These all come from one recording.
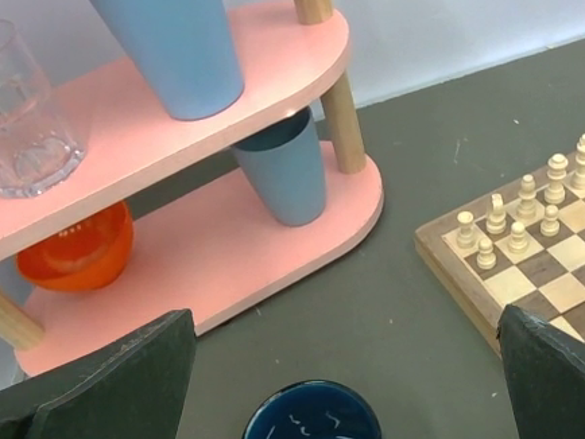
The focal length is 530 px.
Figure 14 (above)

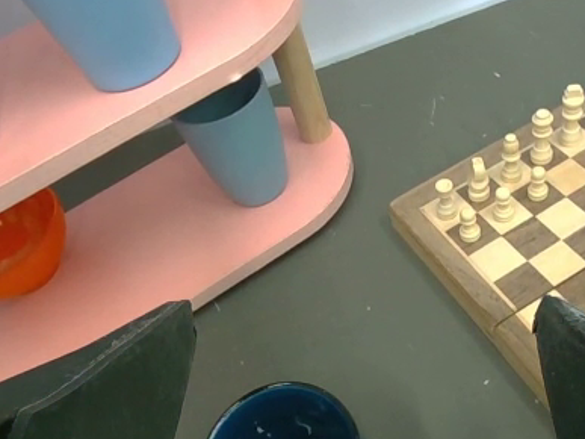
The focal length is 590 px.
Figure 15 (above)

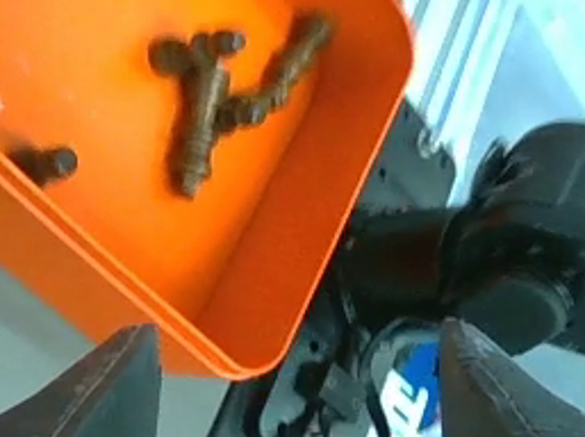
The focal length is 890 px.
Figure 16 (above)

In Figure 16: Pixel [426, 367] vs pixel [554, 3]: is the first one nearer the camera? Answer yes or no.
Yes.

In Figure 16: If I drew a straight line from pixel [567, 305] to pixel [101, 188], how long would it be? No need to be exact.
Approximately 7 in.

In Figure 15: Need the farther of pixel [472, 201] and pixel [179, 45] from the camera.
Pixel [472, 201].

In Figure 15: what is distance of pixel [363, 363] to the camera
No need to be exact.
Approximately 17 in.

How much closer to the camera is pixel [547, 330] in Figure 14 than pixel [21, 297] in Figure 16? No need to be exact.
7 in.

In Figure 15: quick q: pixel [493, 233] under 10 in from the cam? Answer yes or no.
No.

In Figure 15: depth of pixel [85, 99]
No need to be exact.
Approximately 15 in.

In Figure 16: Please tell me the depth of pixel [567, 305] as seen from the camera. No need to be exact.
Approximately 13 in.

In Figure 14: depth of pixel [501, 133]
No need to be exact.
Approximately 23 in.

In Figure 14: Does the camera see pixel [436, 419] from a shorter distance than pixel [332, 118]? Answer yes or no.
Yes.

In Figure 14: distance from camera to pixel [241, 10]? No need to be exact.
Approximately 20 in.

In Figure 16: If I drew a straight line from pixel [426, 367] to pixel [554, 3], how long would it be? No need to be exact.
Approximately 11 in.

